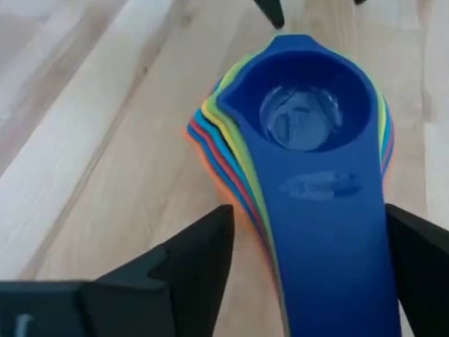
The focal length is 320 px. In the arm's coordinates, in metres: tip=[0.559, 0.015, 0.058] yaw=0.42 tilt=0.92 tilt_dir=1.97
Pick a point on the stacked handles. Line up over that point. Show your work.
Stacked handles: at (330, 249)
Spot straight below the gripper: (303, 217)
Offset right in the image ≈ 0.005 m
Offset up in the image ≈ -0.016 m
Image right, in the arm's axes = (cos(yaw), sin(yaw)) = (cos(0.42), sin(0.42)) = (0.913, 0.408)
Image up, in the arm's axes = (-sin(yaw), cos(yaw)) = (-0.408, 0.913)
Move = offset right × image right + offset up × image up = 0.005 × (0.913, 0.408) + (-0.016) × (-0.408, 0.913) = (0.011, -0.013) m
Target = tip + move = (0.559, 0.015) + (0.011, -0.013) = (0.570, 0.002) m
Length of the move = √(0.011² + (-0.013)²) = 0.017 m
Lined up to begin with (within 0.02 m)? 0.017 < 0.02, so yes
